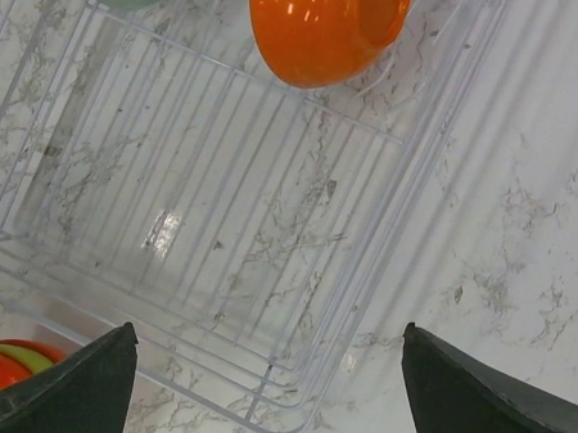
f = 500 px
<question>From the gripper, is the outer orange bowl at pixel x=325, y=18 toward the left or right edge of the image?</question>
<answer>right</answer>
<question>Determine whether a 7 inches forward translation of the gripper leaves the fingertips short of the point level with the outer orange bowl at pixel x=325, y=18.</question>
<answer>Yes.</answer>
